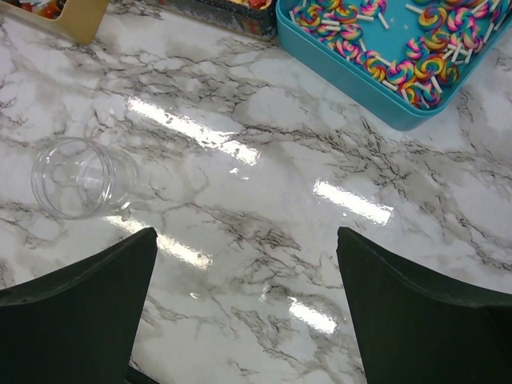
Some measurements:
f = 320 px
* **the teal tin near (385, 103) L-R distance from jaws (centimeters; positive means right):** +13
